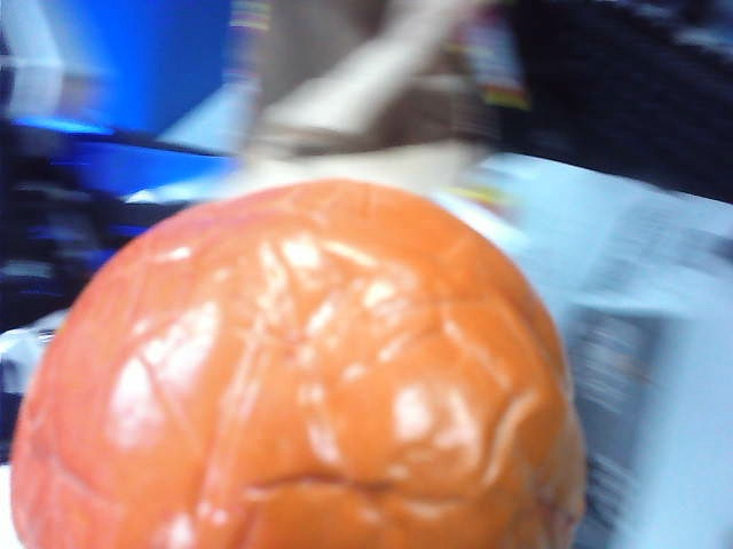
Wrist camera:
Of the point at column 89, row 40 and the point at column 10, row 29, the camera is closer to the point at column 10, row 29.
Judging by eye, the point at column 191, row 93 is 23 inches from the camera.
The Euclidean distance from the point at column 641, row 111 to the point at column 10, row 29 measures 17 inches.
